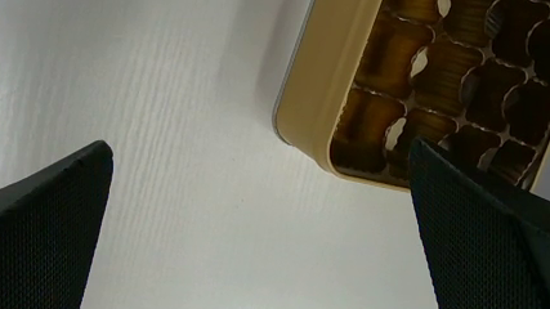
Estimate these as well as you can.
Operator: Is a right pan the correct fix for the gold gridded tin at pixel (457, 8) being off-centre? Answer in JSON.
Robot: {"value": "yes"}
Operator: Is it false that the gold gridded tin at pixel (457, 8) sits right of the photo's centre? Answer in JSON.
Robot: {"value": "no"}
